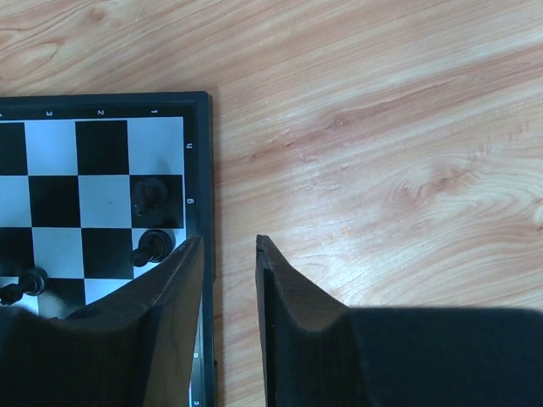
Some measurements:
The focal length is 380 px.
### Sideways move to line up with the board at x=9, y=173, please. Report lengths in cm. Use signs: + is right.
-13.6

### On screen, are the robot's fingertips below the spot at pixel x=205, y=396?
no

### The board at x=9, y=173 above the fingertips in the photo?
yes

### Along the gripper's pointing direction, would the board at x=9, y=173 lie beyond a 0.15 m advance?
no

